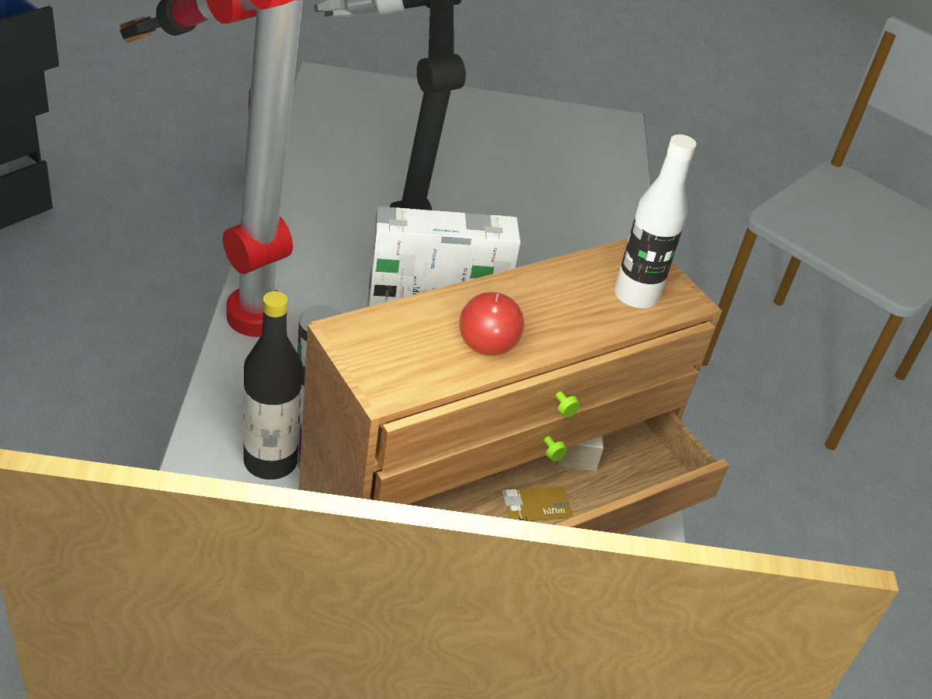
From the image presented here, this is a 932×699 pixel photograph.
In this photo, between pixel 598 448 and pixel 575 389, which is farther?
pixel 598 448

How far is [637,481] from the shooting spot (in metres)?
1.572

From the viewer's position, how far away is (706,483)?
153.0 cm

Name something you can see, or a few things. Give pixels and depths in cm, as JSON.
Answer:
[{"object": "bottle", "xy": [656, 229], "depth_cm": 138.5}]

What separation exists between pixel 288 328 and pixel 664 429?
0.624m

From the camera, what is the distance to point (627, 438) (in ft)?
5.345

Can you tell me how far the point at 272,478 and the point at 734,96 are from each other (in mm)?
2907

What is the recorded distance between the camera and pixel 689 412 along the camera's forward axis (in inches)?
111.00

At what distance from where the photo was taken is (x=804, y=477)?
8.894 feet

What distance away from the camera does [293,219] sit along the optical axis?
6.727 ft

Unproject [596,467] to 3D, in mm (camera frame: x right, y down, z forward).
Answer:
(178, 161, 1568)

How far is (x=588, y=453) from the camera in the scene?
1551 millimetres

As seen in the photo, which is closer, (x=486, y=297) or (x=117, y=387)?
(x=486, y=297)

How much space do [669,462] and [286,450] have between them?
1.745 feet

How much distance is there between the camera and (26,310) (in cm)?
277.1

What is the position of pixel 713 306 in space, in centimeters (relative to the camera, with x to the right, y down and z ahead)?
(32.1, -5.6, 149.0)

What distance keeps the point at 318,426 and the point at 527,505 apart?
0.300 m

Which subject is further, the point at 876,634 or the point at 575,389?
the point at 876,634
